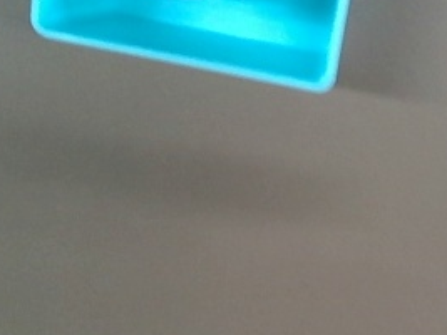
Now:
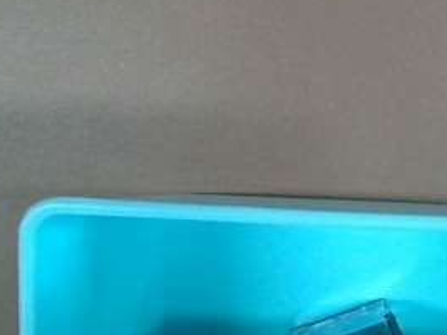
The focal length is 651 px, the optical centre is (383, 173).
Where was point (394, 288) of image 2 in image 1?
out of view
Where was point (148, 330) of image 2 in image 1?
out of view
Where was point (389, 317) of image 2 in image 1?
out of view
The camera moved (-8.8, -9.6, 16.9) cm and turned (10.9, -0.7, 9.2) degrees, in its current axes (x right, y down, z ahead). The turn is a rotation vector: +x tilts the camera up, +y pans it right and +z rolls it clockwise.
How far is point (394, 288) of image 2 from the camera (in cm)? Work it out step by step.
In image 1: out of view, so can't triangulate
Depth ≈ 21.2 cm
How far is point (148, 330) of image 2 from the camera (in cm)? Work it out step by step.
In image 1: out of view, so can't triangulate
Depth ≈ 20.3 cm
